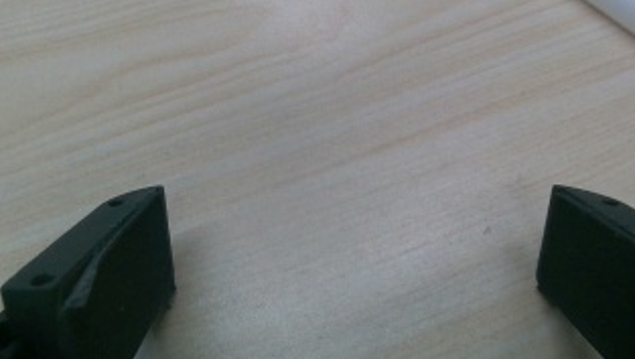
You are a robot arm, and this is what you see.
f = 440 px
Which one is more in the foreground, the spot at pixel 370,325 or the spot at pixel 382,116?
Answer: The spot at pixel 370,325.
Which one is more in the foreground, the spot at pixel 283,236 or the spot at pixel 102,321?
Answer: The spot at pixel 102,321.
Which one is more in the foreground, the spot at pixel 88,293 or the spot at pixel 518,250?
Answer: The spot at pixel 88,293.
